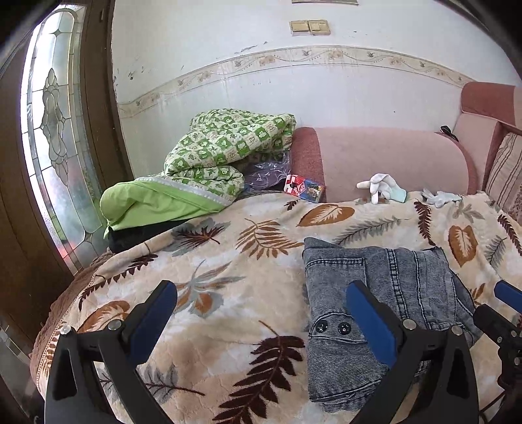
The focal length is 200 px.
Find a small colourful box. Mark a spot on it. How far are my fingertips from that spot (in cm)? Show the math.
Where the fingertips would meet: at (259, 276), depth: about 13.1 cm
Small colourful box: at (305, 189), depth: about 58.5 cm
Forward = object depth - fingertip depth = 58.5 - 13.1 = 45.4 cm
Right of the fingertips: about 13.6 cm
Down from the fingertips: about -13.9 cm
Distance = sqrt(forward^2 + right^2 + down^2) = sqrt(45.4^2 + 13.6^2 + (-13.9)^2) = 49.4 cm
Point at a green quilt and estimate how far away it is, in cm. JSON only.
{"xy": [222, 153], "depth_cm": 54.5}
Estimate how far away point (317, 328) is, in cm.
17.9
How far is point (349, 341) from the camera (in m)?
0.158
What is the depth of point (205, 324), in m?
0.234
